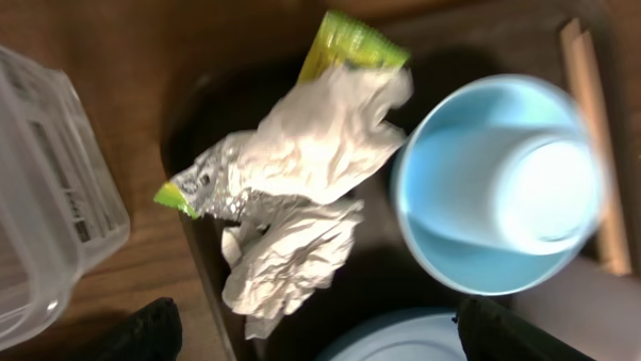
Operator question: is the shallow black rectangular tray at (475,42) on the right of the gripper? Yes
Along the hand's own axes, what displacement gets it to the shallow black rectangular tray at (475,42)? Right 4.1 in, up 2.4 in, forward 6.9 in
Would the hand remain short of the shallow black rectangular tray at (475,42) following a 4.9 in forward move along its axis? Yes
